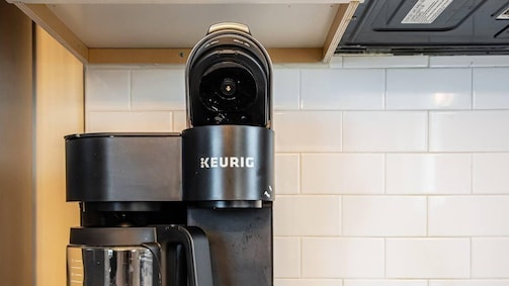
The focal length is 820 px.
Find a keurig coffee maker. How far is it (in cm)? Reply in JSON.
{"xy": [177, 235], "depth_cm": 122.1}
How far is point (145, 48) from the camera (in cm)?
164.8
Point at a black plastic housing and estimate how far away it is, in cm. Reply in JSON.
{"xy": [228, 165], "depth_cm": 120.8}
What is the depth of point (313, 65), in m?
1.66
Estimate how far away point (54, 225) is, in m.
1.63
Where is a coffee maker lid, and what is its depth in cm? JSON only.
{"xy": [111, 235], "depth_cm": 120.7}
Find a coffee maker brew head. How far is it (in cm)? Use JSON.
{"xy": [229, 79], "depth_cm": 127.2}
